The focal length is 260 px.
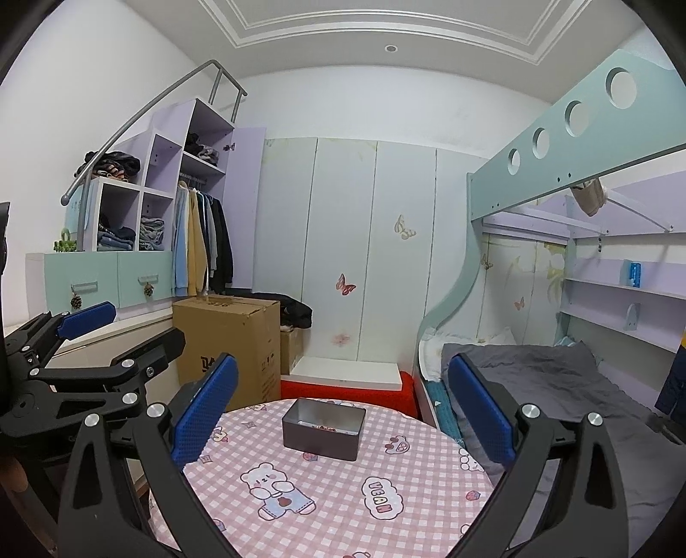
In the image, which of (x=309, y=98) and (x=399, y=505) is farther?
(x=309, y=98)

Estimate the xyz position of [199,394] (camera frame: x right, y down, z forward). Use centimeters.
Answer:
(-5.2, 4.2, 8.0)

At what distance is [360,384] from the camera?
1.37 meters

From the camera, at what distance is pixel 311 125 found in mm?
1605

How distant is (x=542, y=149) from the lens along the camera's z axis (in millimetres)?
1049

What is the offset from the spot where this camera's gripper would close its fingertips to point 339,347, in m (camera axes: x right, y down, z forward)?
(-0.016, 0.402, 1.561)

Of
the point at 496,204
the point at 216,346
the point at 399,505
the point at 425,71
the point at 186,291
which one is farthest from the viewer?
the point at 425,71

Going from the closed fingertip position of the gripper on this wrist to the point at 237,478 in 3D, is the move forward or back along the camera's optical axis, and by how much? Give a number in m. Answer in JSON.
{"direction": "forward", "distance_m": 0.188}

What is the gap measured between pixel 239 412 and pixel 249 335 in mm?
494

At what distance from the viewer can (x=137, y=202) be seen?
88.7 centimetres

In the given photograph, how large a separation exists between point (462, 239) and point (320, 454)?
4.923ft

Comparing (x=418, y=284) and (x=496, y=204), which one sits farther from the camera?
(x=418, y=284)

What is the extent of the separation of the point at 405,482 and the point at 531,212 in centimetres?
135.4

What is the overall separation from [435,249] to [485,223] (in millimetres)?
383

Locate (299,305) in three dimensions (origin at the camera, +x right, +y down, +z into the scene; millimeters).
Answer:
(-240, 144, 1487)

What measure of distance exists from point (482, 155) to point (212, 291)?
1.97 meters

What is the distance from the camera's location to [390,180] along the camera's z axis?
157.2 centimetres

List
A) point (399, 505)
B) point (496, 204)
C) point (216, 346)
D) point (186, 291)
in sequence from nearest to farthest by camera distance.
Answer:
point (399, 505)
point (216, 346)
point (496, 204)
point (186, 291)

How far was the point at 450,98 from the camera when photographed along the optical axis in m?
1.49

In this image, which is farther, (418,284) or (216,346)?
(418,284)

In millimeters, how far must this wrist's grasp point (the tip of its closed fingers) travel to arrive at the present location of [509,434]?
86

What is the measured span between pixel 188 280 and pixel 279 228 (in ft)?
2.25

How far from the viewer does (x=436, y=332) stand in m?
1.59

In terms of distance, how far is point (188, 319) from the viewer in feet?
3.34

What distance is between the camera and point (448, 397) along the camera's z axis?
1.10 meters

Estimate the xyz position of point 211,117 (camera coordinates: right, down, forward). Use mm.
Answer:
(-837, -1034, 1318)

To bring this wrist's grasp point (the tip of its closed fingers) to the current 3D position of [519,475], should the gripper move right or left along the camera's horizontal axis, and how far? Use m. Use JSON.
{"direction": "right", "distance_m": 0.044}
